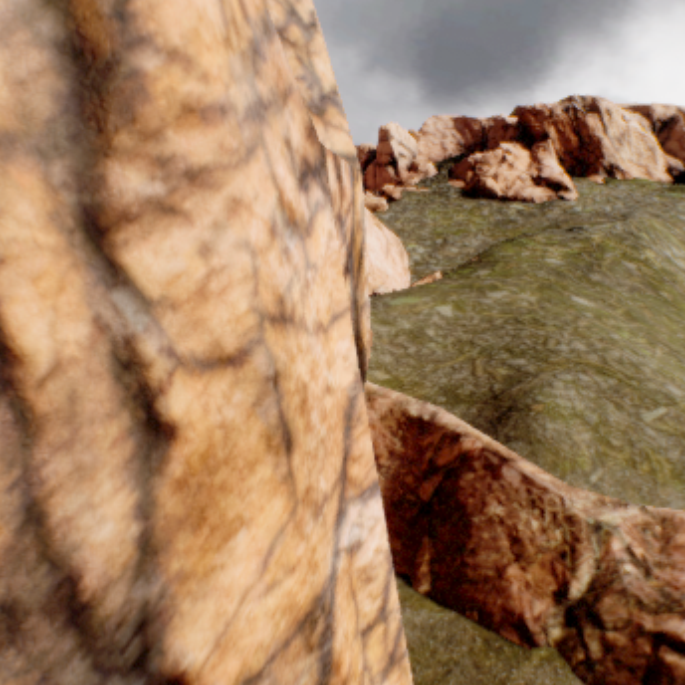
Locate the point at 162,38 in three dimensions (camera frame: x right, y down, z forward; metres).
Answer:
(-1.10, -1.87, 3.97)

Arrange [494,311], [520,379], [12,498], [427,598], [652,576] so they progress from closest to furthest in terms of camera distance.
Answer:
[12,498] → [652,576] → [427,598] → [520,379] → [494,311]

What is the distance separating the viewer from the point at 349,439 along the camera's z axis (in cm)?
707

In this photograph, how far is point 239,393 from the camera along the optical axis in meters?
4.87

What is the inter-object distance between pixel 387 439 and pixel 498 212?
55.2m

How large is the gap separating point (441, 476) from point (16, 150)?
12.5m

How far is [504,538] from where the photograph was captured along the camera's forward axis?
1246 cm

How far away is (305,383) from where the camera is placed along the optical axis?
19.2ft

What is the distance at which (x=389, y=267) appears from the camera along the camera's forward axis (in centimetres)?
3397

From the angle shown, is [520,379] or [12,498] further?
[520,379]

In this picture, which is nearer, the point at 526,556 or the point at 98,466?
the point at 98,466

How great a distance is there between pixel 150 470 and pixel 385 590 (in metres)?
4.74

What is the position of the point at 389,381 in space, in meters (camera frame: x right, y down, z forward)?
(1.62, 1.29, 21.28)

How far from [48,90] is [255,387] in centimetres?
244

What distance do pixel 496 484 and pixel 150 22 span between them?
453 inches

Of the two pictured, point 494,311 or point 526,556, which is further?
point 494,311

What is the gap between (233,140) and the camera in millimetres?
4586

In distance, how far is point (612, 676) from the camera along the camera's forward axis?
10070 millimetres

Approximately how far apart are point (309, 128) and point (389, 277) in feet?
90.8

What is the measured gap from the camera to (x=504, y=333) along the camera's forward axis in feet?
77.9

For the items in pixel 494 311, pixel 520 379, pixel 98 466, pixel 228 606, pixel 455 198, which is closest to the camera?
pixel 98 466

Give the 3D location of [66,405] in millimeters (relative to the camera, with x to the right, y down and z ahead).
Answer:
(-1468, 335, 3489)

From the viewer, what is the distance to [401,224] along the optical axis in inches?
2496
